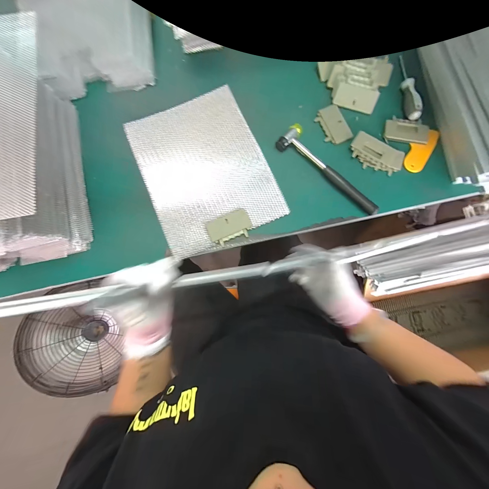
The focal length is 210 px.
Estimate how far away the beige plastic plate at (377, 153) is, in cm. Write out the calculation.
Edges: (350, 142), (401, 169)
Real size parallel to the image plane: about 11.7 cm
Apparent size = sqrt((401 - 350)^2 + (169 - 142)^2) = 58 px
Distance from the camera = focal length * real size / apparent size = 210 * 11.7 / 58 = 42.4 cm
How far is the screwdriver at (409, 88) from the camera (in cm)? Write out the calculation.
Edges: (401, 55), (412, 121)
Real size parallel to the image plane: about 14.1 cm
Apparent size = sqrt((412 - 401)^2 + (121 - 55)^2) = 67 px
Distance from the camera = focal length * real size / apparent size = 210 * 14.1 / 67 = 44.2 cm
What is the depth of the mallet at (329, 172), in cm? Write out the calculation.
Edges: (287, 130), (371, 215)
Real size parallel to the image plane: about 24.4 cm
Apparent size = sqrt((371 - 287)^2 + (215 - 130)^2) = 120 px
Distance from the camera = focal length * real size / apparent size = 210 * 24.4 / 120 = 42.7 cm
